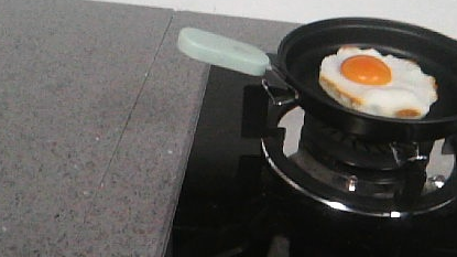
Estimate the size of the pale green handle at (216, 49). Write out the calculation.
Actual size: about 6.4 cm
Edge pixels: (178, 38), (270, 66)
Apparent size = sqrt((270 - 178)^2 + (66 - 38)^2) = 96 px
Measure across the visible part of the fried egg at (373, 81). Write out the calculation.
Actual size: about 9.1 cm
Edge pixels: (320, 65), (434, 101)
Apparent size = sqrt((434 - 320)^2 + (101 - 65)^2) = 120 px
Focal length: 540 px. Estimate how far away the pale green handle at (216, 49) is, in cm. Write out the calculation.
Distance from the camera = focal length * actual size / apparent size = 540 * 6.4 / 96 = 36.0 cm
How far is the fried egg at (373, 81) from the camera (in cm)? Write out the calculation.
Distance from the camera = focal length * actual size / apparent size = 540 * 9.1 / 120 = 41.0 cm
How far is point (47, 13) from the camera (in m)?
0.63
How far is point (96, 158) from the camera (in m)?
0.43
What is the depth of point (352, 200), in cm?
40.0
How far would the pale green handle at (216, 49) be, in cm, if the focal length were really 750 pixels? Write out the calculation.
Distance from the camera = focal length * actual size / apparent size = 750 * 6.4 / 96 = 50.0 cm
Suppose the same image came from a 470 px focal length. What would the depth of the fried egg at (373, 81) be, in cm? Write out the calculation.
Distance from the camera = focal length * actual size / apparent size = 470 * 9.1 / 120 = 35.6 cm
